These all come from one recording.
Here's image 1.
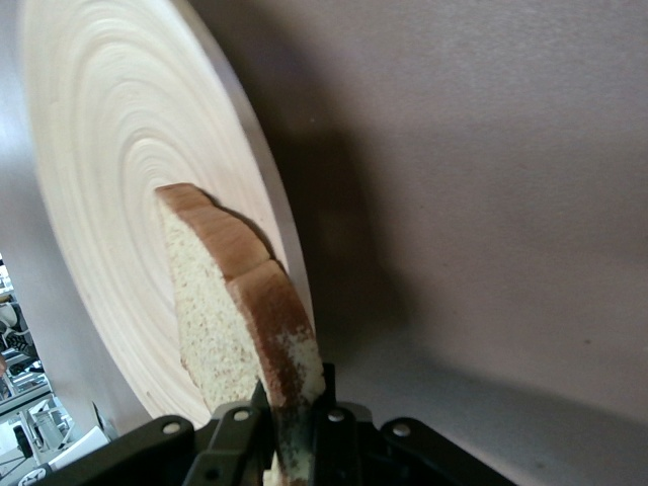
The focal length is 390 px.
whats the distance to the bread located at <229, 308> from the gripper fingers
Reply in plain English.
5.5 cm away.
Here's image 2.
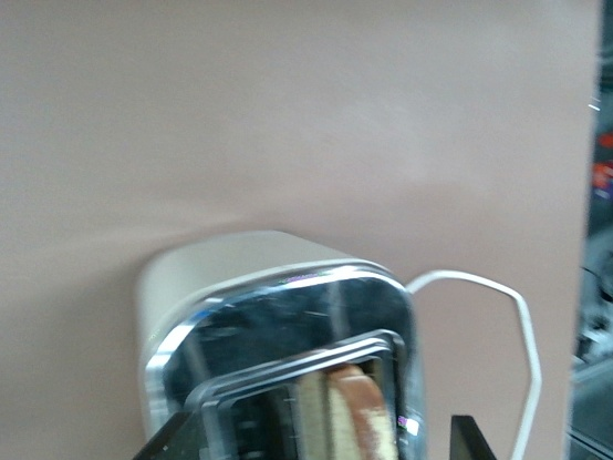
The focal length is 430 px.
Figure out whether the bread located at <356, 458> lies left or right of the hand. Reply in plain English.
From what I can see, right.
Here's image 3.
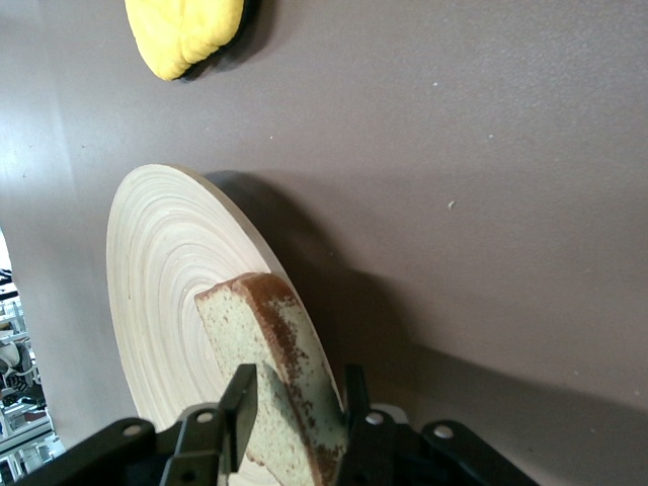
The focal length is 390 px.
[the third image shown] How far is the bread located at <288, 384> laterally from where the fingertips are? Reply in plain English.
That's 0.4 cm left.
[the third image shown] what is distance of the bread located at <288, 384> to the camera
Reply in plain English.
It's 15.4 cm away.
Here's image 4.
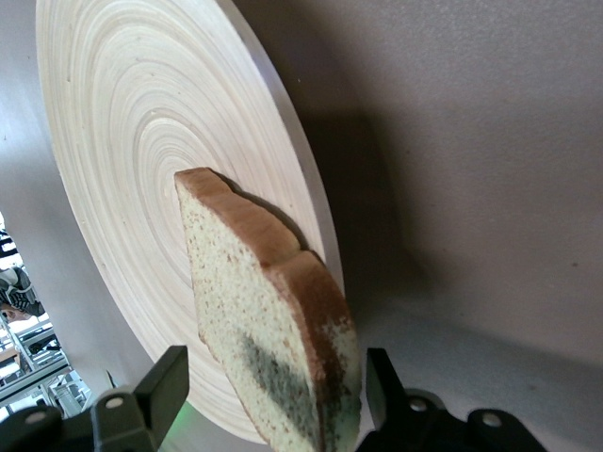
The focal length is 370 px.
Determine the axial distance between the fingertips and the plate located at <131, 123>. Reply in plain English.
About 9.0 cm, forward only.
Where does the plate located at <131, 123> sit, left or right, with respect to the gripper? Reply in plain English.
Left, as far as I can tell.
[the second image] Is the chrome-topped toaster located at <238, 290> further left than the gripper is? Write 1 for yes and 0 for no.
1
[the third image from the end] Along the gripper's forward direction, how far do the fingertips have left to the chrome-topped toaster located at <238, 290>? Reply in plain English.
Around 4.8 cm forward.
